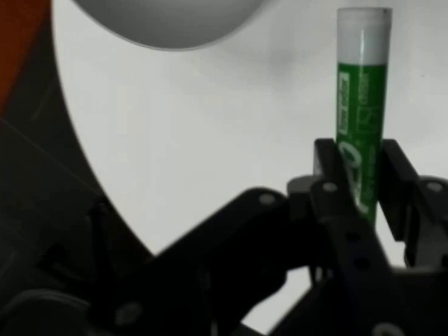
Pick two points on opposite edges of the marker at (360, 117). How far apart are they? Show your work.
Physical span ~ 1.6 cm
Endpoints: (336, 117), (384, 117)
Apparent span = 384 - 336 = 48 px
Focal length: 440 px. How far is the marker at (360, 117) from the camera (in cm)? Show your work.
Distance = focal length * physical span / apparent span = 440 * 1.6 / 48 = 14.7 cm
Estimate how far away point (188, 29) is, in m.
0.345
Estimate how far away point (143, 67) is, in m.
0.401
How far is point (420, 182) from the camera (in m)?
0.129
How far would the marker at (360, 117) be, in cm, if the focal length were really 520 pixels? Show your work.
Distance = focal length * physical span / apparent span = 520 * 1.6 / 48 = 17.3 cm
